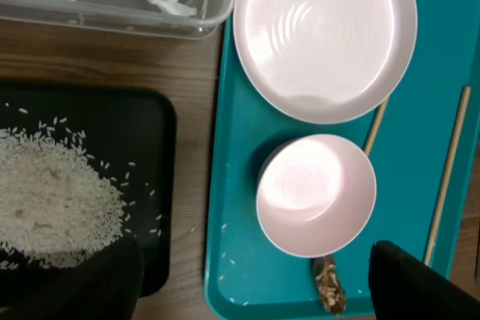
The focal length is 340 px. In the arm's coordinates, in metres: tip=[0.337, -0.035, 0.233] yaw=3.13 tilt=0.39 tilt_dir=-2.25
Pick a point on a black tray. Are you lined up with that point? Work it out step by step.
Black tray: pixel (126, 116)
Spot straight below the gripper: (195, 131)
Error right in the image ≈ -0.063 m
Error up in the image ≈ 0.016 m
Image right, in the arm's axes = (cos(yaw), sin(yaw)) = (cos(3.13), sin(3.13)) = (-1.000, 0.012)
Image up, in the arm's axes = (-sin(yaw), cos(yaw)) = (-0.012, -1.000)
Move = error right × image right + error up × image up = -0.063 × (-1.000, 0.012) + 0.016 × (-0.012, -1.000) = (0.063, -0.017) m
Goal = tip + move = (0.337, -0.035) + (0.063, -0.017) = (0.400, -0.052) m
Distance to move = √(0.063² + (-0.017)²) = 0.065 m
Lined up (within 0.02 m)? 0.065 ≥ 0.02, so no
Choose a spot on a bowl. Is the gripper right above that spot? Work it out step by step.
Bowl: pixel (317, 180)
Spot straight below the gripper: (195, 131)
Error right in the image ≈ 0.125 m
Error up in the image ≈ -0.055 m
Image right, in the arm's axes = (cos(yaw), sin(yaw)) = (cos(3.13), sin(3.13)) = (-1.000, 0.012)
Image up, in the arm's axes = (-sin(yaw), cos(yaw)) = (-0.012, -1.000)
Move = error right × image right + error up × image up = 0.125 × (-1.000, 0.012) + (-0.055) × (-0.012, -1.000) = (-0.124, 0.057) m
Goal = tip + move = (0.337, -0.035) + (-0.124, 0.057) = (0.213, 0.022) m
Distance to move = √((-0.124)² + 0.057²) = 0.136 m
Lined up (within 0.02 m)? 0.136 ≥ 0.02, so no
